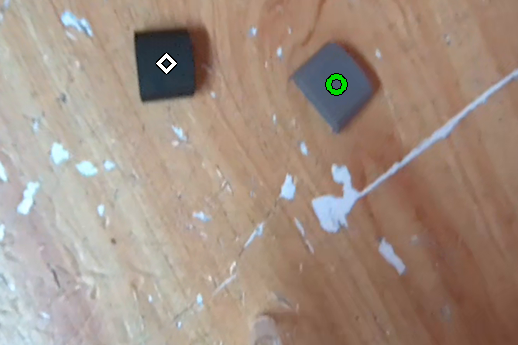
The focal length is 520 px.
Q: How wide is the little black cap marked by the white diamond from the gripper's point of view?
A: 1.6 centimetres
